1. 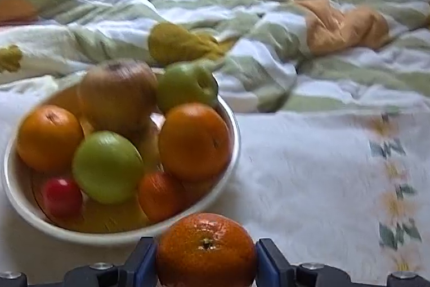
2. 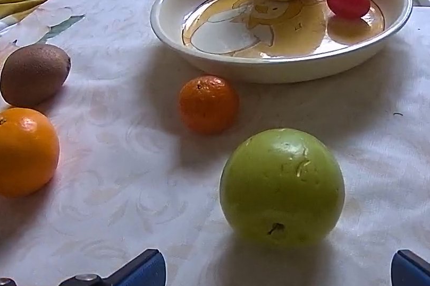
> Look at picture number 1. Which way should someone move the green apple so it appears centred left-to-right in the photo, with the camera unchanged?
Right
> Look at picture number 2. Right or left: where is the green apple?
Right
